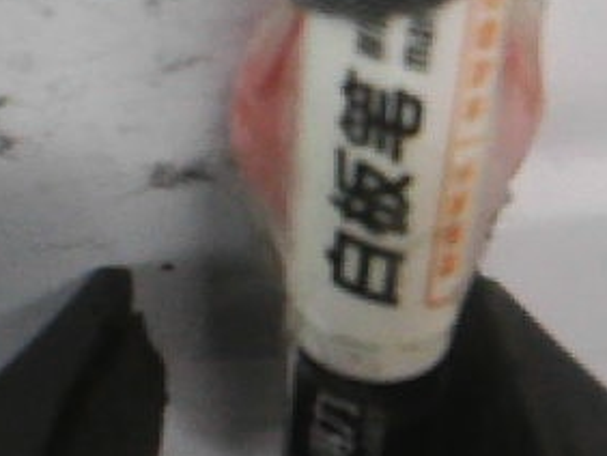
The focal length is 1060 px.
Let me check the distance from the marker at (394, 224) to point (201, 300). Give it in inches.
It comes to 1.8 in.
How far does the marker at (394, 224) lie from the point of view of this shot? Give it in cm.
Estimated at 8.5 cm.
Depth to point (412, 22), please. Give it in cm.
Depth: 7.3 cm.
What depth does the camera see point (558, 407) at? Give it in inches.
Its depth is about 3.4 in.
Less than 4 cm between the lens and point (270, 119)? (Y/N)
N
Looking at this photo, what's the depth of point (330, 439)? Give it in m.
That's 0.101 m.
